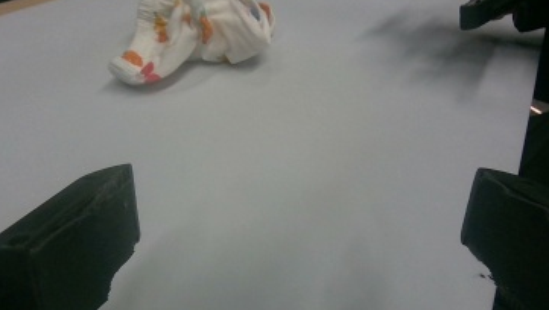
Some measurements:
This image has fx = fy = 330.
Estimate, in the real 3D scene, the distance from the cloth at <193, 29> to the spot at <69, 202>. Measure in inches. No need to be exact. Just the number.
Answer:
10
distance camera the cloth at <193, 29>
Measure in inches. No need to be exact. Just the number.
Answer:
11
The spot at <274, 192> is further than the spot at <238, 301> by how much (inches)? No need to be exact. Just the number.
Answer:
2
